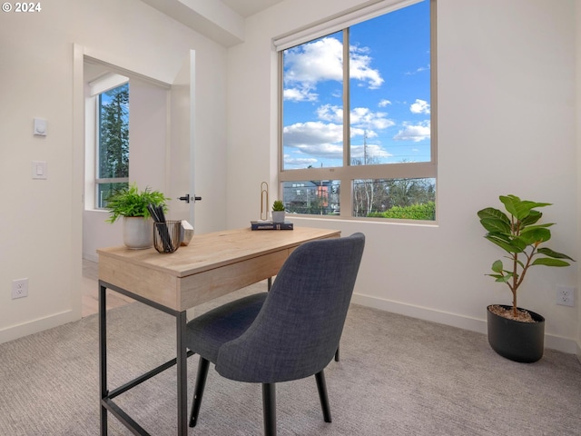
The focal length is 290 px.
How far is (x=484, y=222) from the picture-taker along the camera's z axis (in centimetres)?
186

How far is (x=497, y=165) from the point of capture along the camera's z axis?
204cm

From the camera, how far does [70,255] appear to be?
224 cm

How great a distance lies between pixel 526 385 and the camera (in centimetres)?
152

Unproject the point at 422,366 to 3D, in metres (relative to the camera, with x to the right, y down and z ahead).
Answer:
(0.76, 0.85, 1.69)

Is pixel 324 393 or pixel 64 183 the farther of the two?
pixel 64 183

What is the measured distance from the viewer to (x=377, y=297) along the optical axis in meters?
2.59

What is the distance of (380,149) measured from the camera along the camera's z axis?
8.83ft

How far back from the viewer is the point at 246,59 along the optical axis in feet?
10.9

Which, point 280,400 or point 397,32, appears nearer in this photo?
point 280,400

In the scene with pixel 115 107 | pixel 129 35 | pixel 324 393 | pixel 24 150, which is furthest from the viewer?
pixel 115 107

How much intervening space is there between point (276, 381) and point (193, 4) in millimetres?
3230

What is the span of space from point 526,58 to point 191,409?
2.84m

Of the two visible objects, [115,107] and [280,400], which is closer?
[280,400]

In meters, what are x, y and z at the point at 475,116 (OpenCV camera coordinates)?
(1.33, -0.73, 2.12)

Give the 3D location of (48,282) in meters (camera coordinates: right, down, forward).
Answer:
(-1.76, 0.46, 2.13)

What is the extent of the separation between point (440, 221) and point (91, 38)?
122 inches

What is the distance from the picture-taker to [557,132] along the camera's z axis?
186 centimetres

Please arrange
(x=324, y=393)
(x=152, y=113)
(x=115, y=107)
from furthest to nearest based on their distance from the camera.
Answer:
(x=115, y=107) → (x=152, y=113) → (x=324, y=393)

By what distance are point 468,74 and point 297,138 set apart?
1.63 meters

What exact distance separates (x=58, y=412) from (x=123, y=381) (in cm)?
28

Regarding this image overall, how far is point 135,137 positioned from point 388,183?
3.11m

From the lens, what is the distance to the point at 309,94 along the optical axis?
122 inches
